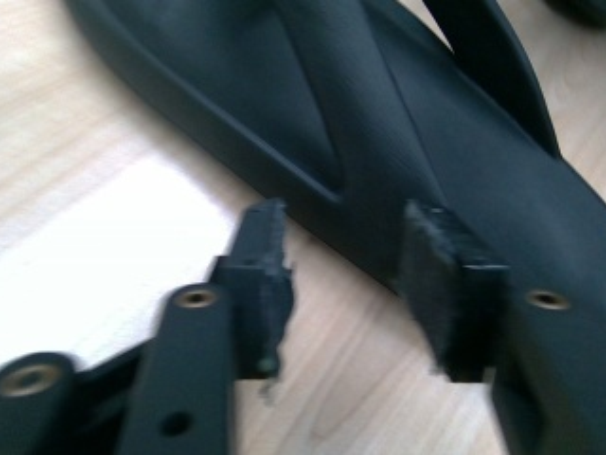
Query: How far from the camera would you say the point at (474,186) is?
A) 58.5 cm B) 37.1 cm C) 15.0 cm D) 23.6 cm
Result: C
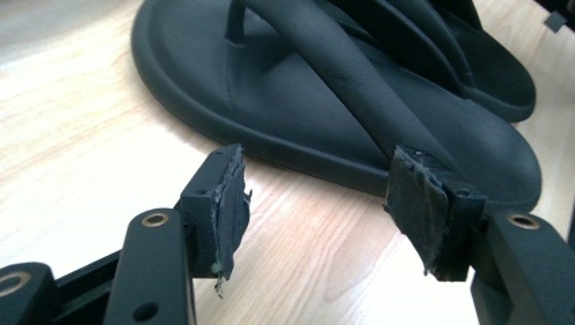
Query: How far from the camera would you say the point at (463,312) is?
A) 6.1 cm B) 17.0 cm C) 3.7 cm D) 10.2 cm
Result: B
